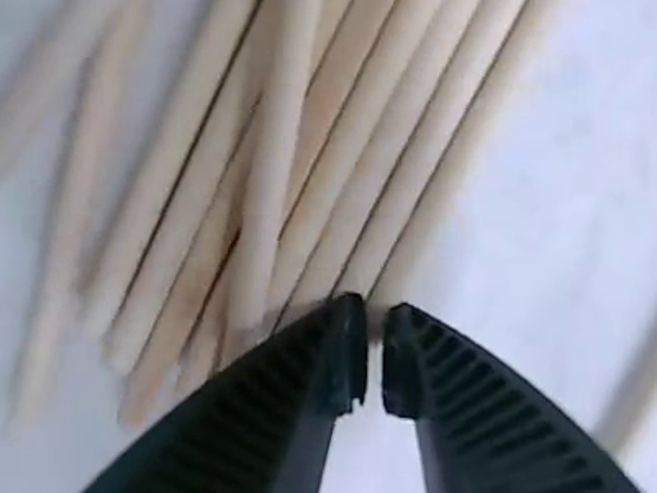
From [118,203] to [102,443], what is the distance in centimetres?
5.2

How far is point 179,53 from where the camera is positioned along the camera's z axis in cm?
12.0

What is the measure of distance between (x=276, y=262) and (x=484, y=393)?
47mm

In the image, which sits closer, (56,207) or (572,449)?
(572,449)

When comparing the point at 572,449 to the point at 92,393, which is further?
the point at 92,393

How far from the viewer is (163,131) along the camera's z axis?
12.4cm

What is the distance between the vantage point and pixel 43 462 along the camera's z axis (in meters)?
0.16

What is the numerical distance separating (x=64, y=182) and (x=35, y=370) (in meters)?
0.04

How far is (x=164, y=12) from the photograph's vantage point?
0.384 ft

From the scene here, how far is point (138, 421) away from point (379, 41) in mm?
87

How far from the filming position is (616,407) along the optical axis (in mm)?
149

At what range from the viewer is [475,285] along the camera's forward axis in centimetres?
13.8

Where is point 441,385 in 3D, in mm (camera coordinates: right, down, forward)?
(16, 20, 107)

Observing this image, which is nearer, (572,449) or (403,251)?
(572,449)

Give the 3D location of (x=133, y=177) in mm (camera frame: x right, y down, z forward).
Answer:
(-33, -12, 129)

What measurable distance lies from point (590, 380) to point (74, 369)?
3.93 inches

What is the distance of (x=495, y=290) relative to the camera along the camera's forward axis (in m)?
0.14

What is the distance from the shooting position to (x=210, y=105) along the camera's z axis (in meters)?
0.12

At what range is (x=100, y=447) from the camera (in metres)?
0.15

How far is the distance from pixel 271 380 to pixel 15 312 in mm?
58

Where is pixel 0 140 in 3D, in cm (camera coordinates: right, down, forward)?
(-5.4, -1.8, 12.6)
